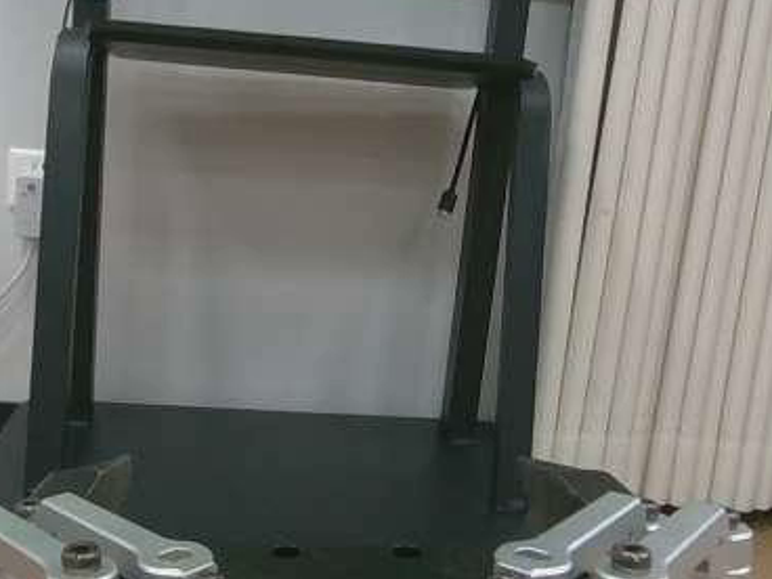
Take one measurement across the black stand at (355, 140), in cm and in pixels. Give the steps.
Physical size: about 55.4 cm
Edges: (47, 135), (548, 144)
Size in the image = sqrt((548 - 47)^2 + (144 - 135)^2) = 501 px
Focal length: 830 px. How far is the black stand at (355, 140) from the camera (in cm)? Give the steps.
Depth = focal length * physical size / size in the image = 830 * 55.4 / 501 = 91.8 cm
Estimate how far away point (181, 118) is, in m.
1.148
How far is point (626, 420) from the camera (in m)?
1.096
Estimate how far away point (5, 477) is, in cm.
91.7
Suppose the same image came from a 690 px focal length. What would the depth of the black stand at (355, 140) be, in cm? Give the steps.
Depth = focal length * physical size / size in the image = 690 * 55.4 / 501 = 76.3 cm
